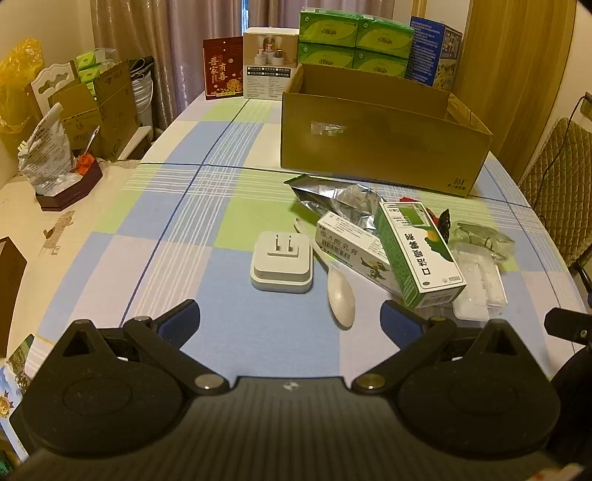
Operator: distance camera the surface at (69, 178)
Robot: 76.5 cm
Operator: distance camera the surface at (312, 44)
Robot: 53.5 cm
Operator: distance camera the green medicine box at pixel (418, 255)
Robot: 23.4 cm
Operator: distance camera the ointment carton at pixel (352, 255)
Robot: 29.7 cm
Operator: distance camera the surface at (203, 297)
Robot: 27.4 cm
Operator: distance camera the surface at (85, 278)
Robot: 27.0 cm
